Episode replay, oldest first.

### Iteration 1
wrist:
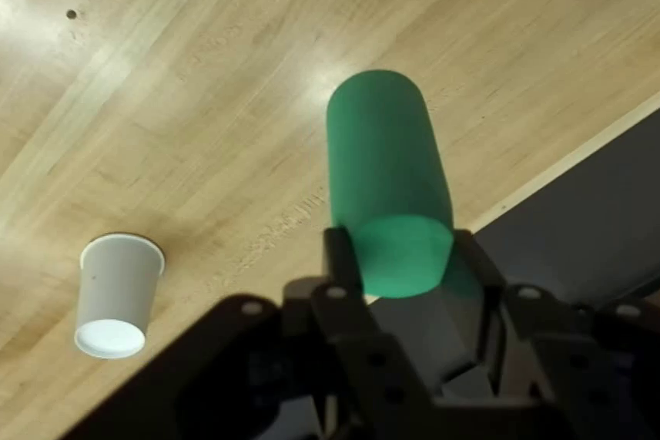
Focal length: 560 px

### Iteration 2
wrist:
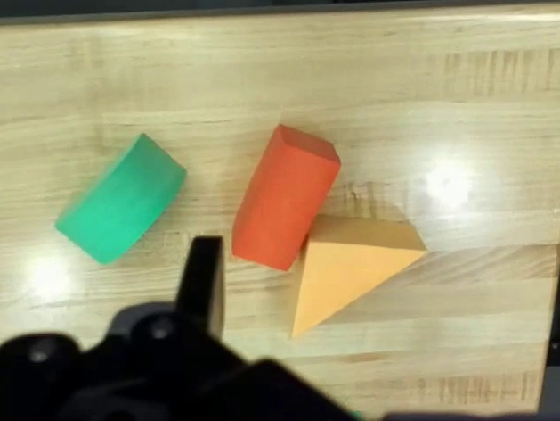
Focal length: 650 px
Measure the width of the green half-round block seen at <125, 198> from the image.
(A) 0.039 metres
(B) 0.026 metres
A
